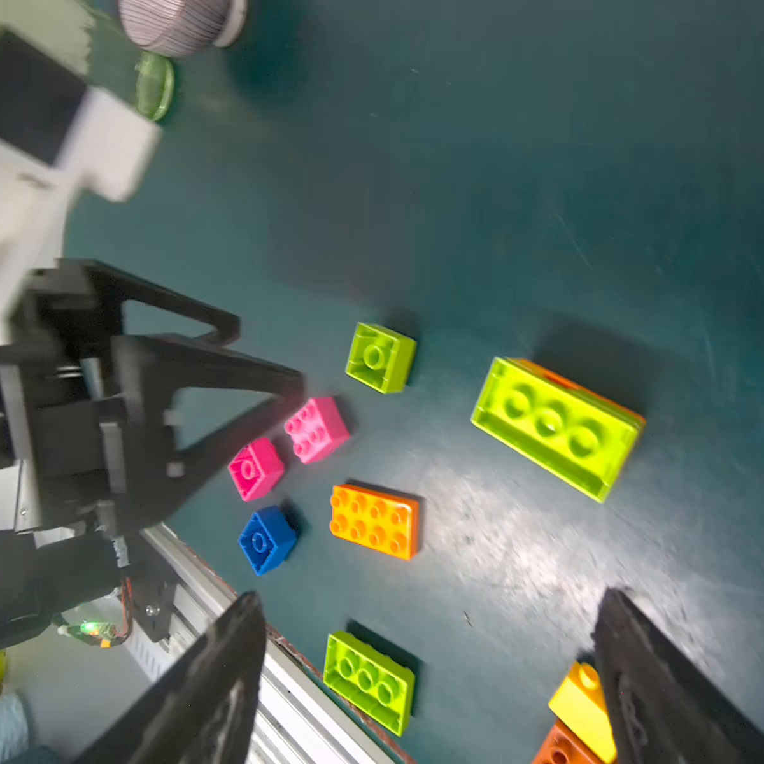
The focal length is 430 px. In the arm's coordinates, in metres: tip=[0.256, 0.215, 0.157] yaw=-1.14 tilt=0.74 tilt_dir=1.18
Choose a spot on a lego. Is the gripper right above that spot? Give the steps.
Lego: pixel (573, 431)
Spot straight below the gripper: (577, 493)
Offset right in the image ≈ 0.007 m
Offset up in the image ≈ 0.033 m
Image right, in the arm's axes = (cos(yaw), sin(yaw)) = (cos(-1.14), sin(-1.14)) = (0.418, -0.909)
Image up, in the arm's axes = (-sin(yaw), cos(yaw)) = (0.909, 0.418)
Move = offset right · image right + offset up · image up = 0.007 · (0.418, -0.909) + 0.033 · (0.909, 0.418) = (0.033, 0.007) m
New position = tip + move = (0.256, 0.215) + (0.033, 0.007) = (0.289, 0.222) m
Length of the move = √(0.033² + 0.007²) = 0.034 m
Lined up (within 0.02 m)? 0.034 ≥ 0.02, so no
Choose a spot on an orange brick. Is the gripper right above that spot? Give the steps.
Orange brick: pixel (374, 521)
Spot straight below the gripper: (577, 493)
Offset right in the image ≈ -0.125 m
Offset up in the image ≈ -0.028 m
Image right, in the arm's axes = (cos(yaw), sin(yaw)) = (cos(-1.14), sin(-1.14)) = (0.418, -0.909)
Image up, in the arm's axes = (-sin(yaw), cos(yaw)) = (0.909, 0.418)
Move = offset right · image right + offset up · image up = -0.125 · (0.418, -0.909) + (-0.028) · (0.909, 0.418) = (-0.078, 0.102) m
New position = tip + move = (0.256, 0.215) + (-0.078, 0.102) = (0.178, 0.317) m
Length of the move = √((-0.078)² + 0.102²) = 0.128 m
Lined up (within 0.02 m)? 0.128 ≥ 0.02, so no
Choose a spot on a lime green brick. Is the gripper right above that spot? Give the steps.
Lime green brick: pixel (382, 351)
Spot straight below the gripper: (577, 493)
Offset right in the image ≈ -0.112 m
Offset up in the image ≈ 0.072 m
Image right, in the arm's axes = (cos(yaw), sin(yaw)) = (cos(-1.14), sin(-1.14)) = (0.418, -0.909)
Image up, in the arm's axes = (-sin(yaw), cos(yaw)) = (0.909, 0.418)
Move = offset right · image right + offset up · image up = -0.112 · (0.418, -0.909) + 0.072 · (0.909, 0.418) = (0.019, 0.132) m
New position = tip + move = (0.256, 0.215) + (0.019, 0.132) = (0.275, 0.347) m
Length of the move = √(0.019² + 0.132²) = 0.133 m
Lined up (within 0.02 m)? 0.133 ≥ 0.02, so no
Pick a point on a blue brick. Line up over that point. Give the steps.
Blue brick: pixel (267, 539)
Spot straight below the gripper: (577, 493)
Offset right in the image ≈ -0.219 m
Offset up in the image ≈ -0.053 m
Image right, in the arm's axes = (cos(yaw), sin(yaw)) = (cos(-1.14), sin(-1.14)) = (0.418, -0.909)
Image up, in the arm's axes = (-sin(yaw), cos(yaw)) = (0.909, 0.418)
Move = offset right · image right + offset up · image up = -0.219 · (0.418, -0.909) + (-0.053) · (0.909, 0.418) = (-0.140, 0.177) m
New position = tip + move = (0.256, 0.215) + (-0.140, 0.177) = (0.116, 0.392) m
Length of the move = √((-0.140)² + 0.177²) = 0.226 m
Already lined up (within 0.02 m)? 0.226 ≥ 0.02, so no
